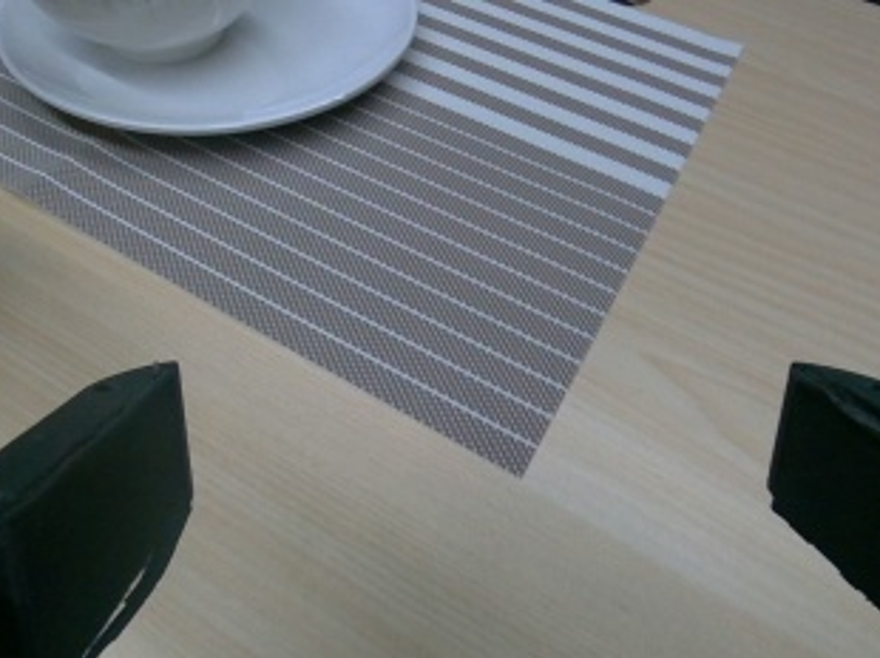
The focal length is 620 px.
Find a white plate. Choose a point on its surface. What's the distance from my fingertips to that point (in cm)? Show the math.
Where the fingertips would meet: pixel (473, 375), depth ≈ 11.2 cm
White plate: pixel (308, 49), depth ≈ 30.8 cm
Ahead = object depth - fingertip depth = 30.8 - 11.2 = 19.6 cm
Right of the fingertips ≈ -6.7 cm
Down from the fingertips ≈ -15.2 cm
Total distance = sqrt(ahead^2 + right^2 + down^2) = sqrt(19.6^2 + (-6.7)^2 + (-15.2)^2) = 25.7 cm
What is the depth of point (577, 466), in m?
0.20
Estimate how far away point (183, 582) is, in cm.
17.3
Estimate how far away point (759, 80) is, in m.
0.33
